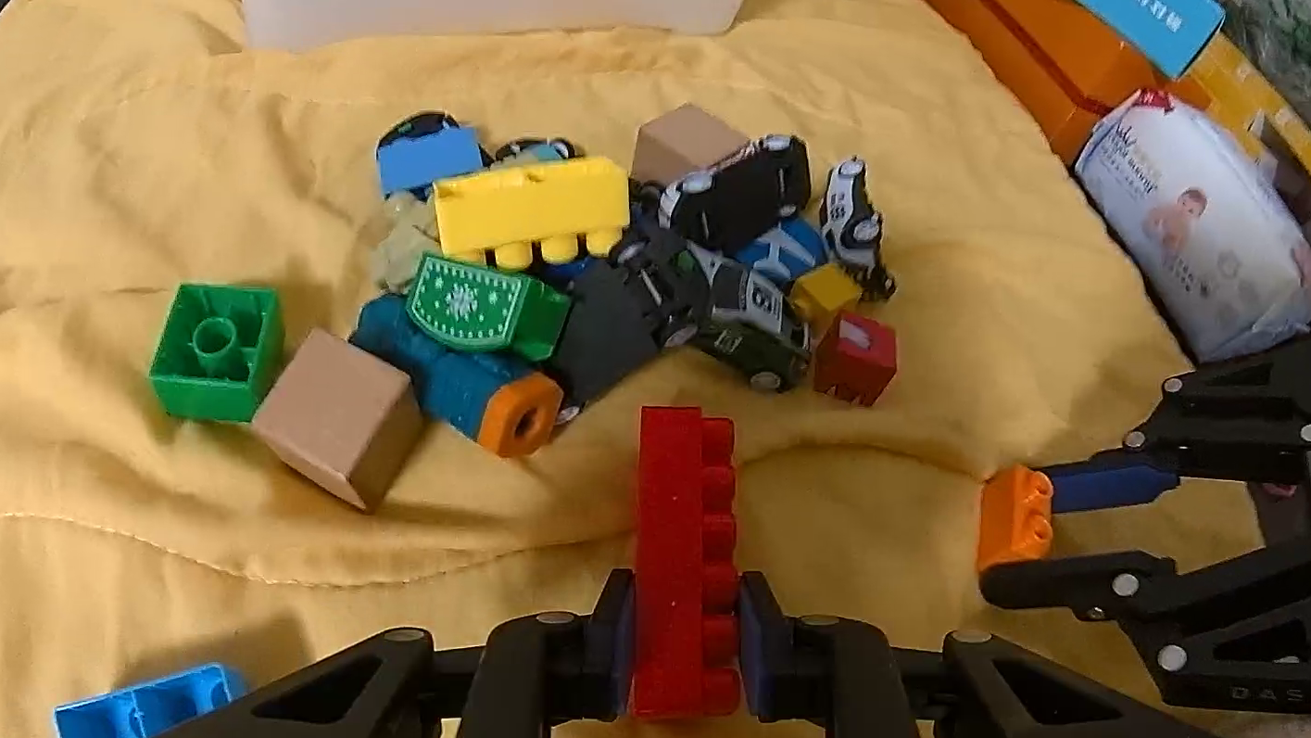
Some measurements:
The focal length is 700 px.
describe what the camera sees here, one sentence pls Black grippers hold toy bricks over a yellow cloth, with a pile of toy cars, blocks and bricks in the middle and some packages off to the right.
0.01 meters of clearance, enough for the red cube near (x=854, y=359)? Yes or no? no
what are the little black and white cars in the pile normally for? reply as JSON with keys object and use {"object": "toy car", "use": "children's play"}
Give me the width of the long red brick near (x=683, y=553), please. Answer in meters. 0.021
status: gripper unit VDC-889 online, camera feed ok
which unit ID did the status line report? VDC-889
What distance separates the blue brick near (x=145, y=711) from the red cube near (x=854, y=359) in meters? 0.201
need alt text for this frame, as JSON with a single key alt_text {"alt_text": "Robot grippers holding toy bricks above a yellow cloth scattered with toy cars and blocks"}
